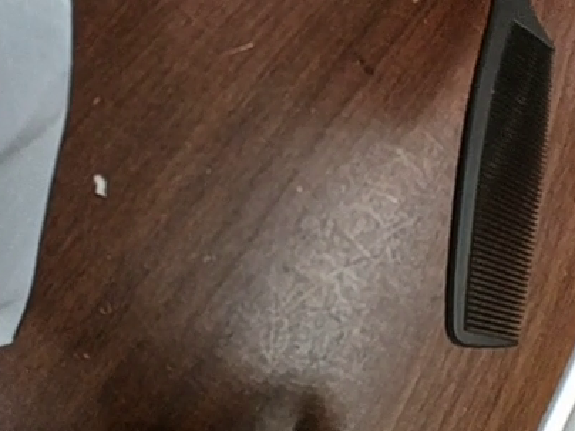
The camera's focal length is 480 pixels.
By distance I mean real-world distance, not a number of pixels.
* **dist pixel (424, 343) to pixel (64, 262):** 9.5 cm
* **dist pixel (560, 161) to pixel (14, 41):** 16.3 cm
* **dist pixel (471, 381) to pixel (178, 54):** 12.2 cm
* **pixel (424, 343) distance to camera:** 12.6 cm
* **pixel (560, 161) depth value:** 15.0 cm
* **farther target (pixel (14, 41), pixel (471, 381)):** pixel (471, 381)
